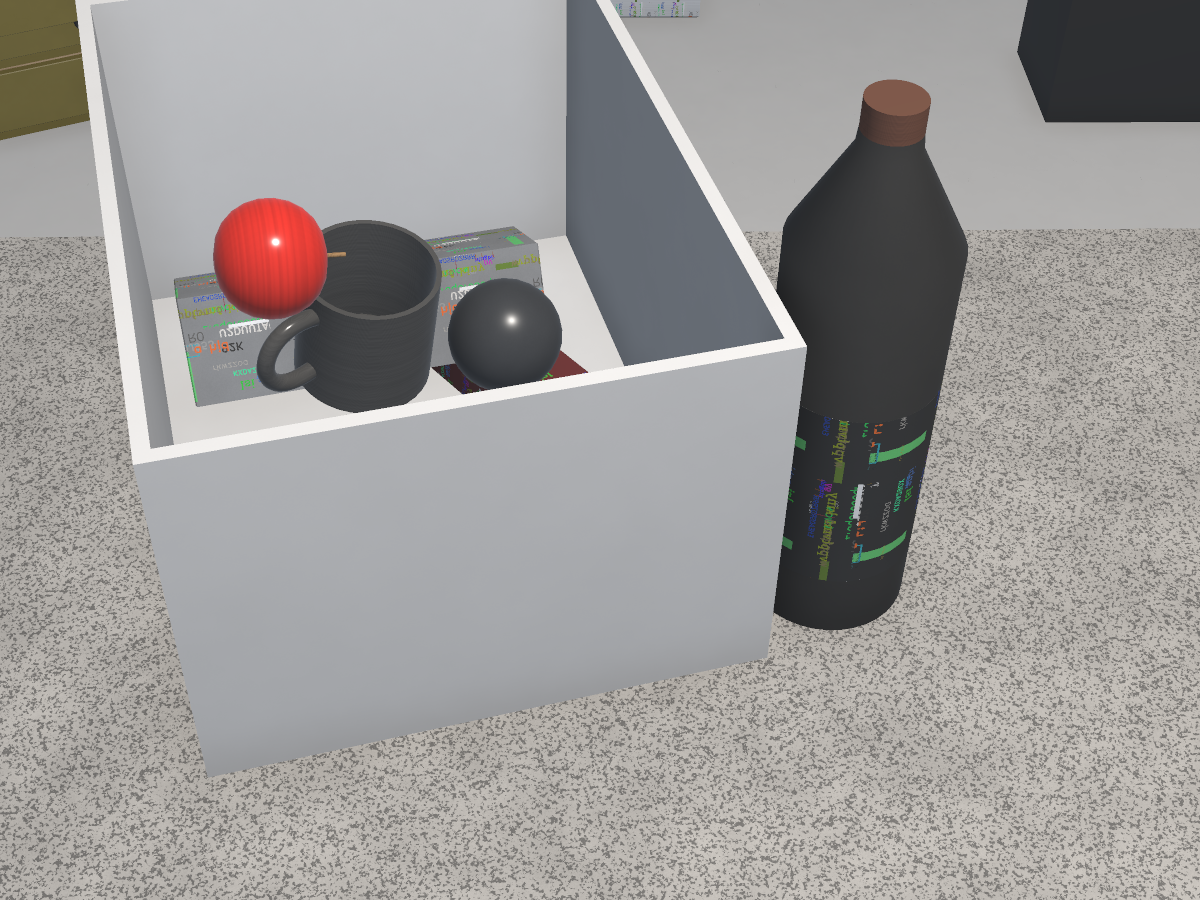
[request] Depth reading at the ball at [504, 334]?
[reply] Around 0.972 metres.
[request] What's the depth to the mug at [357, 344]?
[reply] Around 0.934 metres.
[request] From where this photo was taken, how far away is the surface at [515, 689]?
[reply] Around 0.889 metres.
[request] Range to the bottle at [866, 360]?
[reply] Around 0.811 metres.
[request] From where this photo was taken, how far away is the surface at [386, 587]?
[reply] Around 0.810 metres.
[request] What depth would a depth sensor at the camera report for the surface at [301, 183]?
[reply] Around 1.111 metres.
[request] i need the depth for the surface at [367, 93]
[reply] Around 1.079 metres.
